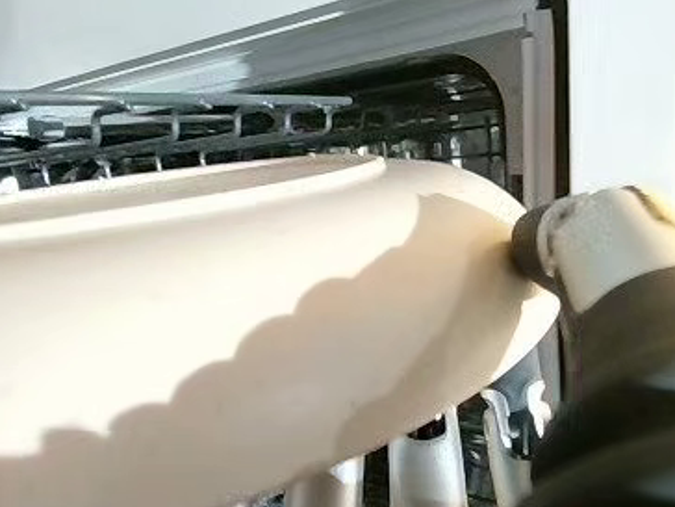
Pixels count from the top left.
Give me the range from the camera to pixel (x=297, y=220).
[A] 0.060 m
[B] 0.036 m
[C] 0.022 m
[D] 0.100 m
D
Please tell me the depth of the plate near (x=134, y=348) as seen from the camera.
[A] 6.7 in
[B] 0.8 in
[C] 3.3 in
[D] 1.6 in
C
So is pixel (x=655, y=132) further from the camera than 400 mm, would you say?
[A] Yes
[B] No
B
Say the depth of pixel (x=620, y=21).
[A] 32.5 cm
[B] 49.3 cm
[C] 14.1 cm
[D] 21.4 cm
D
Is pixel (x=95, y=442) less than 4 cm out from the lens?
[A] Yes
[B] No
B
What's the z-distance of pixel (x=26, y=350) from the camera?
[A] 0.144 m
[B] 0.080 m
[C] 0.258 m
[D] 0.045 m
B
